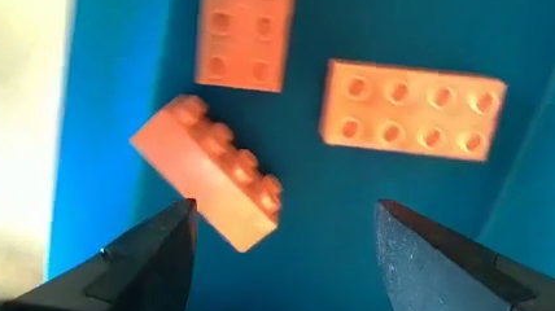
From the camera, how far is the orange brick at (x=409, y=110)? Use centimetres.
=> Approximately 15.9 cm.
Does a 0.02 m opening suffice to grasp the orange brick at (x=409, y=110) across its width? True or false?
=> False.
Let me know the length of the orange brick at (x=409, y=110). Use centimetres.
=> Approximately 6.6 cm.
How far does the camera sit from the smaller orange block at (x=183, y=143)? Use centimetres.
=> Approximately 16.0 cm.
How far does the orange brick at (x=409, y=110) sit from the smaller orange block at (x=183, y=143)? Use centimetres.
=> Approximately 8.6 cm.
